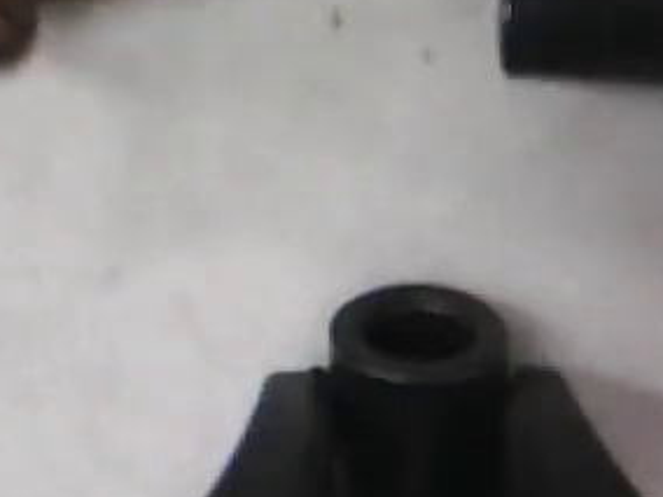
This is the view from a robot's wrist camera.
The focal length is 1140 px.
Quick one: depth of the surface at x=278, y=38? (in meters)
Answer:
Approximately 0.119 meters.
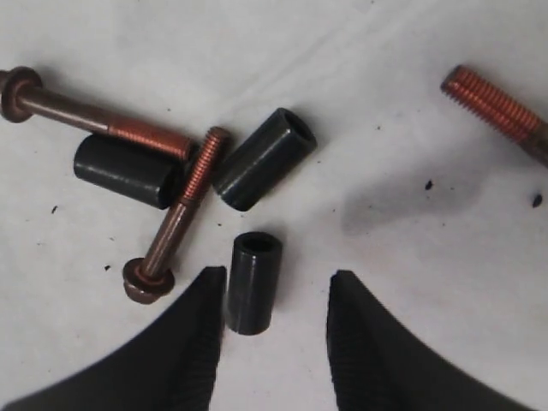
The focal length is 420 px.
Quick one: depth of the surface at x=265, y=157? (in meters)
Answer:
Approximately 0.134 meters.
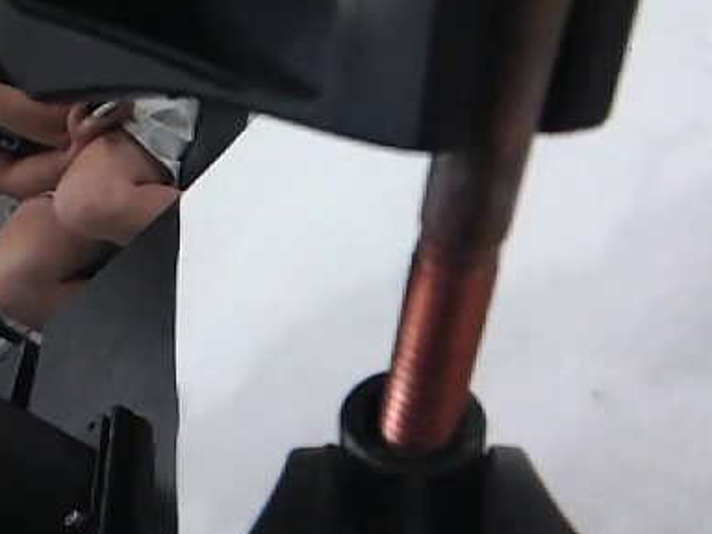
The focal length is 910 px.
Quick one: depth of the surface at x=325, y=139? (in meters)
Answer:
Approximately 0.564 meters.
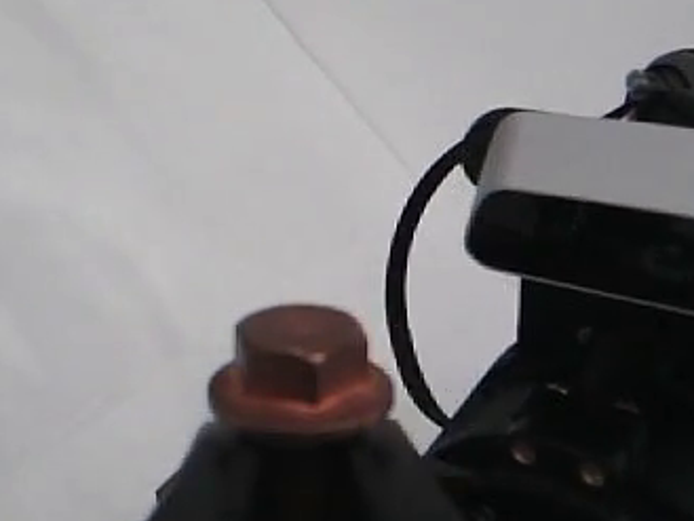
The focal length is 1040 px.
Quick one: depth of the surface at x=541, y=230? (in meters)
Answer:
Approximately 0.190 meters.
